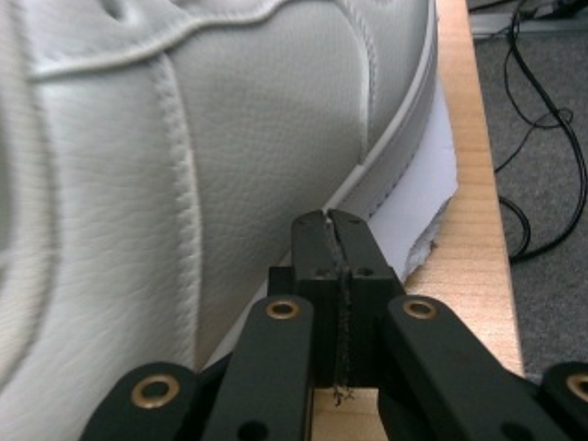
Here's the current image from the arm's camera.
**Question:** Depth of the pale grey mat at (x=416, y=215) from the viewer in meters? No need to be exact.
**Answer:** about 0.15 m

**Question:** Is the spot at (x=199, y=65) nearer to the camera than the spot at (x=197, y=388), or the other way round?
**Answer:** the spot at (x=197, y=388)

**Question:** Which object lies further away from the lens, the spot at (x=551, y=226) or the spot at (x=232, y=362)?
**Answer:** the spot at (x=551, y=226)

**Question:** How far is the spot at (x=520, y=102) from me, looking through this camera in meters? No need to be exact.
**Answer:** about 0.99 m

